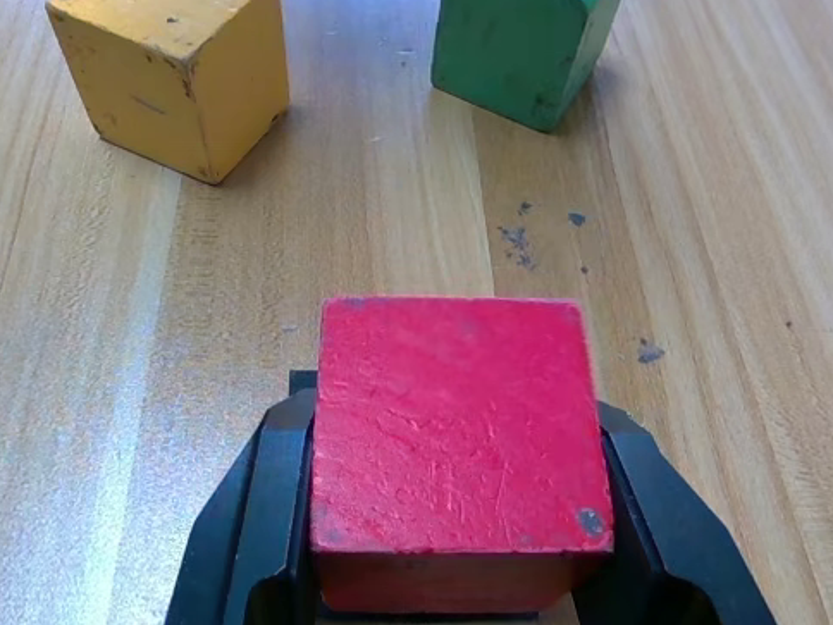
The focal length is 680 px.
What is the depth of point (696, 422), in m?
0.152
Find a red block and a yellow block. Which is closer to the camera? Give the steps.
Red block: pixel (463, 500), depth ≈ 9.4 cm
Yellow block: pixel (172, 49), depth ≈ 14.9 cm
Compare the depths: 9.4 < 14.9
Closer to the camera: red block
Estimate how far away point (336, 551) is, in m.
0.090
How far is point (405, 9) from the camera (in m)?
0.222
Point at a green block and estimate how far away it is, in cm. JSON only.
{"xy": [520, 35], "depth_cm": 17.7}
